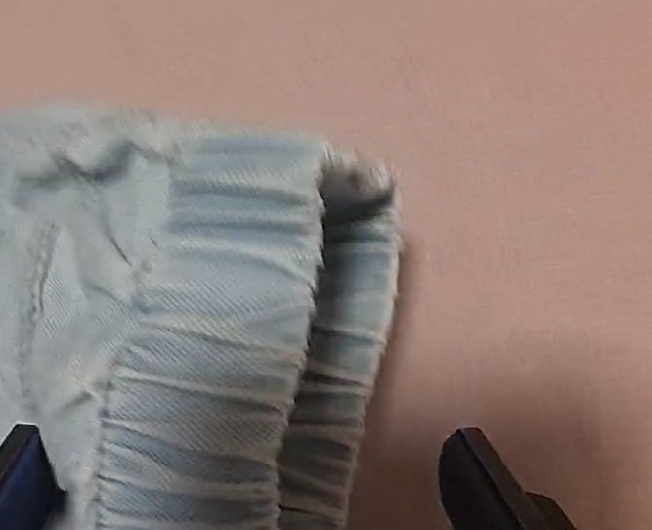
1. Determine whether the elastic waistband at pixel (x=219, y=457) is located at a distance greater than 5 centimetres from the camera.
Yes
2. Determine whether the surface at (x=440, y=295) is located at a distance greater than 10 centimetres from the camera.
Yes
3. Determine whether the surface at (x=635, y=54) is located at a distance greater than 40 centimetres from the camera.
No
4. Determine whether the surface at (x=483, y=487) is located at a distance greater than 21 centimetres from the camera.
No
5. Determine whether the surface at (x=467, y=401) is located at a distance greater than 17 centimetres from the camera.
No
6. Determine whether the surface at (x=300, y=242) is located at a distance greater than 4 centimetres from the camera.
Yes
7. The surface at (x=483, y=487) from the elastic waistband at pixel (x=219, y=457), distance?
4.2 centimetres
